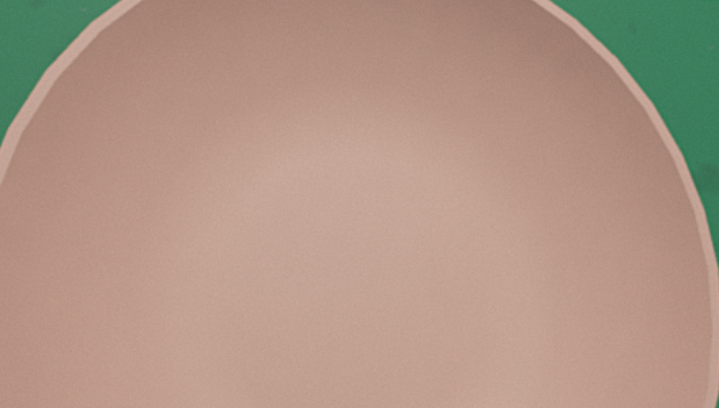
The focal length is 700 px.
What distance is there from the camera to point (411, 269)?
203 mm

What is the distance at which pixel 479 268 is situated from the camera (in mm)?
207

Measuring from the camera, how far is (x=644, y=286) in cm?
19.6

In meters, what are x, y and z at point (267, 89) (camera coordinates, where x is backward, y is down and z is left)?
(-0.201, -0.033, 0.027)

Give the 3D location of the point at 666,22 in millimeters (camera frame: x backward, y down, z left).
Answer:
(-248, -64, -108)

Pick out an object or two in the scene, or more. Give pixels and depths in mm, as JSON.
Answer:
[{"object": "bowl", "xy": [343, 248], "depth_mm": 200}]

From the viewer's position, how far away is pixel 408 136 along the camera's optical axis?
213mm

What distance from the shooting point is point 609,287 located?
0.201m

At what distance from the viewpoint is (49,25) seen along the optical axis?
0.202 m

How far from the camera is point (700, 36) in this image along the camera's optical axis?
0.819ft

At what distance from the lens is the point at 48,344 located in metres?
0.161
